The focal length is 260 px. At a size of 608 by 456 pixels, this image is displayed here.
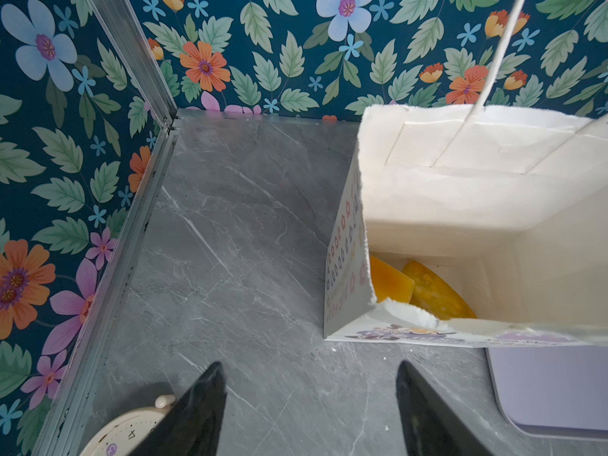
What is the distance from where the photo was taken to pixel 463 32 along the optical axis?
15.80 inches

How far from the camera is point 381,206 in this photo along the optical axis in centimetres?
25.3

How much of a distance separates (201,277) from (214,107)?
13.89 inches

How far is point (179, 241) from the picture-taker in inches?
16.01

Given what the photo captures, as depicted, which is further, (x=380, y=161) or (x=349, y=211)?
(x=380, y=161)

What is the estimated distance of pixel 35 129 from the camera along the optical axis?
322 millimetres

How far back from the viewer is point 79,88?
0.377 m

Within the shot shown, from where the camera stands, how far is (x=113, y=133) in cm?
44.4

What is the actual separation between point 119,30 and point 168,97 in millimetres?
129

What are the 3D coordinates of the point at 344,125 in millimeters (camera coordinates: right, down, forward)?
(85, -198, 529)

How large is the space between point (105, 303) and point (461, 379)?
0.521 meters

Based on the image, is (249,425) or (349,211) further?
(249,425)

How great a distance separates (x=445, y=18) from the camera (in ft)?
1.273

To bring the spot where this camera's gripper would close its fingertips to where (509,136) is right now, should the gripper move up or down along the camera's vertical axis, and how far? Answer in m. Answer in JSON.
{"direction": "up", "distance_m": 0.109}

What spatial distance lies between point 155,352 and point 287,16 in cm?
49.4

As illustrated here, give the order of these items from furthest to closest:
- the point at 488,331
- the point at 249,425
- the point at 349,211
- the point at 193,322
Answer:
the point at 193,322, the point at 249,425, the point at 349,211, the point at 488,331

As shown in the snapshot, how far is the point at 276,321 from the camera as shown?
0.359 metres

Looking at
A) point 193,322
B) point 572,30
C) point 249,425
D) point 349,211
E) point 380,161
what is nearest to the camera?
point 349,211

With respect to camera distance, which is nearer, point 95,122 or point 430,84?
point 95,122

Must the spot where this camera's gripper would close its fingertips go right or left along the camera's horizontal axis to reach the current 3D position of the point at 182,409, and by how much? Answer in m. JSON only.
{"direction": "left", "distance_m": 0.036}

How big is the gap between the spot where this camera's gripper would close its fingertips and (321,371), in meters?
0.271

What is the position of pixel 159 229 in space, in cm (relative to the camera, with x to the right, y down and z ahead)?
(-22.9, 0.3, 41.4)

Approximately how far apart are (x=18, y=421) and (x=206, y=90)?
53.8cm

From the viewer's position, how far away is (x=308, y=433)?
1.001 ft

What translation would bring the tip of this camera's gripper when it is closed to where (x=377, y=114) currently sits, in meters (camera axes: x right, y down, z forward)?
(0.041, -0.115, 0.059)

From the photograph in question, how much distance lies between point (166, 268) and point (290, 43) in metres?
0.395

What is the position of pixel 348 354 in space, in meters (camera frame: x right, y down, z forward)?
(0.061, 0.161, 0.342)
